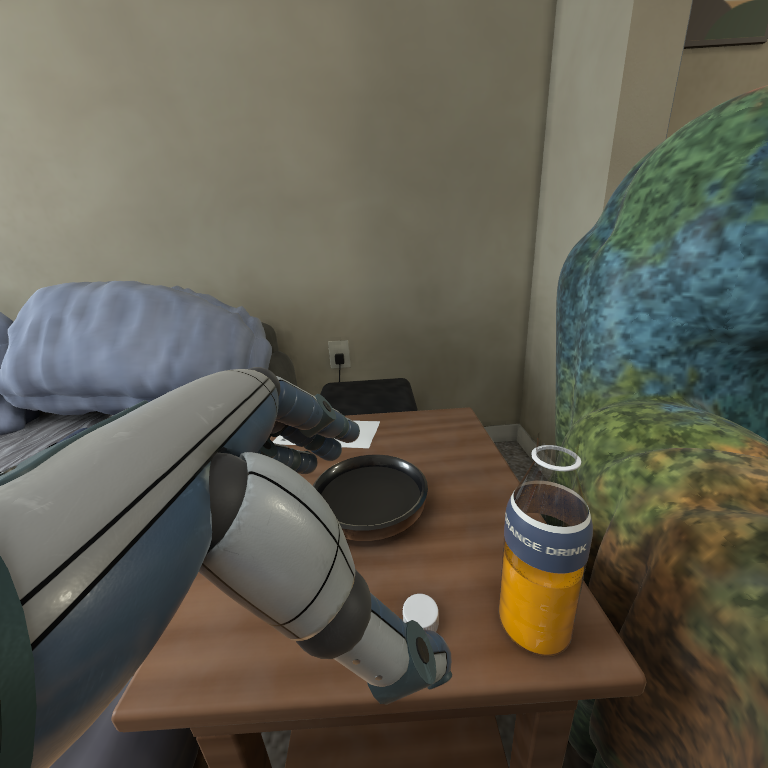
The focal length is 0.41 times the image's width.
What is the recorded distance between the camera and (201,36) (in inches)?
43.87

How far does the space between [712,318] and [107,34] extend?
71.59 inches

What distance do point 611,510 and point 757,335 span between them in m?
0.288

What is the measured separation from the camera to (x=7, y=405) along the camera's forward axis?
1052mm

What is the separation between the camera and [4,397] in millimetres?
1043

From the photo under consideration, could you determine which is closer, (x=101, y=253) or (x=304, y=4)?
(x=304, y=4)

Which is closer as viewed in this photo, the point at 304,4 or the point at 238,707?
the point at 238,707

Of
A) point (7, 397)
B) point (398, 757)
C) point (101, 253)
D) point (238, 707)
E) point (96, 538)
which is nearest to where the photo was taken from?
point (96, 538)

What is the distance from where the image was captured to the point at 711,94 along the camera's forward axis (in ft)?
3.963

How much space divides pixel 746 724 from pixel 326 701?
30.2cm

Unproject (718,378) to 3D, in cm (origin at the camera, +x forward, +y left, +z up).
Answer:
(48.1, -47.4, 0.8)

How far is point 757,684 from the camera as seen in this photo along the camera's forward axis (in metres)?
0.230

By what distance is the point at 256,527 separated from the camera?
0.073m

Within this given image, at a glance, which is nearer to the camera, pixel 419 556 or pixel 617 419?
pixel 419 556

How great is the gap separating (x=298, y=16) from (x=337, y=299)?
0.902 m

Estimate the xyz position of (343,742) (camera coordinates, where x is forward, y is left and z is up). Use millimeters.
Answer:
(545, 65, -575)

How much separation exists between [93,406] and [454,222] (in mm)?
1387

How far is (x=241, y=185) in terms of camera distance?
1265 mm

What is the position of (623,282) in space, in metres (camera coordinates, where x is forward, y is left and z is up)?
(0.501, -0.353, 0.150)

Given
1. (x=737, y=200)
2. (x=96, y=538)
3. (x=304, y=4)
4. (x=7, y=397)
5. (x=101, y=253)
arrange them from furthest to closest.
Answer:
(x=101, y=253)
(x=304, y=4)
(x=7, y=397)
(x=737, y=200)
(x=96, y=538)

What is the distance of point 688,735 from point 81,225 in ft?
6.434

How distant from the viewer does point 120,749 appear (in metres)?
0.357

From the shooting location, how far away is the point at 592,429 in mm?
484
